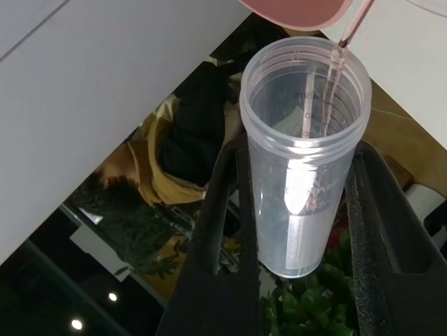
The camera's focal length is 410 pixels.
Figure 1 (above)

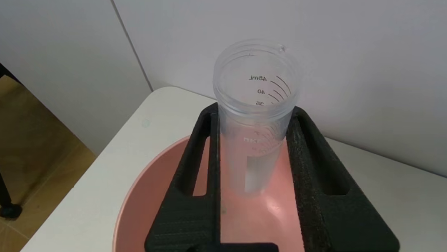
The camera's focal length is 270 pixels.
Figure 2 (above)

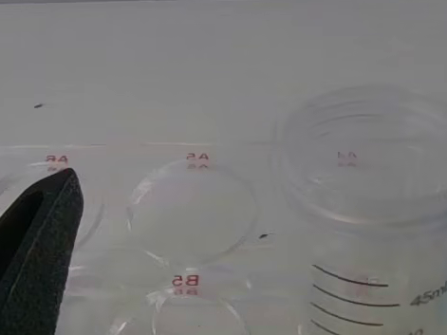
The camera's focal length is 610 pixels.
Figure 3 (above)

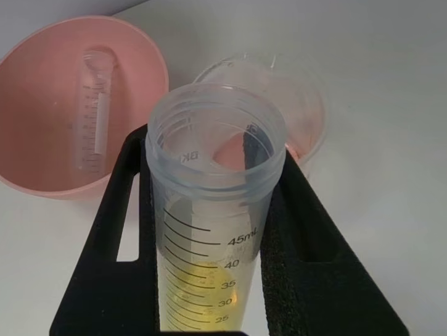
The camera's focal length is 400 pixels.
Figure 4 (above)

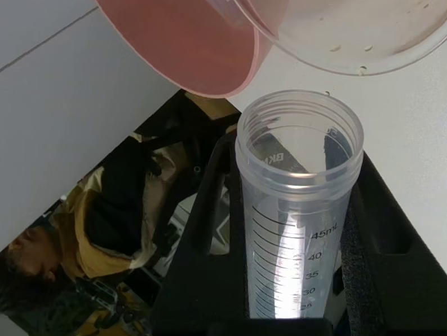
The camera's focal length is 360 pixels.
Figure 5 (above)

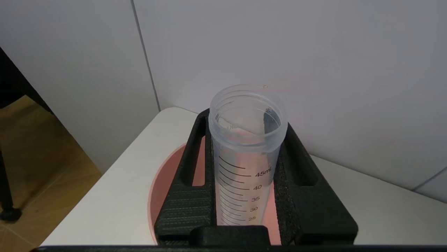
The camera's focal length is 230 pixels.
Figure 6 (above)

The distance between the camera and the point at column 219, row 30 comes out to 25.0 cm.
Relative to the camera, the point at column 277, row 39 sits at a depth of 23.1 cm.
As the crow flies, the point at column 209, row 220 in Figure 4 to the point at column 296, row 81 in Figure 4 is 27.8 cm.
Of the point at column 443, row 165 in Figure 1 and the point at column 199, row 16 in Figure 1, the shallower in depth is the point at column 199, row 16 in Figure 1.
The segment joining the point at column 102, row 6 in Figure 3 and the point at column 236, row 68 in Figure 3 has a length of 8.9 cm.
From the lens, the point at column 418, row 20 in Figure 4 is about 36.2 cm away.
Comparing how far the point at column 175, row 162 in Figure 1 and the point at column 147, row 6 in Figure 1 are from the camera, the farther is the point at column 175, row 162 in Figure 1.
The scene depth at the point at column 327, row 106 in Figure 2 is 25.0 cm.
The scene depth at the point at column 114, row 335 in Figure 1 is 285.4 cm.
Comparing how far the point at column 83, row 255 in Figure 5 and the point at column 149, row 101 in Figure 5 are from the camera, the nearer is the point at column 149, row 101 in Figure 5.
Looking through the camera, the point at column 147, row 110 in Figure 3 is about 27.9 cm away.
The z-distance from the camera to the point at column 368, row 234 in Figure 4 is 30.3 cm.
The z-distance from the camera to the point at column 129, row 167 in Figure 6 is 31.6 cm.
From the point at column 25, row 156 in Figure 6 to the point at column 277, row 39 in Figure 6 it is 149.0 cm.
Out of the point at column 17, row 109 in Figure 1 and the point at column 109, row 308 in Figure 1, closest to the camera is the point at column 17, row 109 in Figure 1.
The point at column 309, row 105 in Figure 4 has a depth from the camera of 34.3 cm.
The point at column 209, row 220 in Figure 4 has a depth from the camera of 9.7 cm.
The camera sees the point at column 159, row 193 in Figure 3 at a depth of 24.7 cm.
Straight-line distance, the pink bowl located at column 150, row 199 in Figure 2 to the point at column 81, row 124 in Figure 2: 56.4 cm.
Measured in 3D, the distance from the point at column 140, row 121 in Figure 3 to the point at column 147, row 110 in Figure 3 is 0.7 cm.
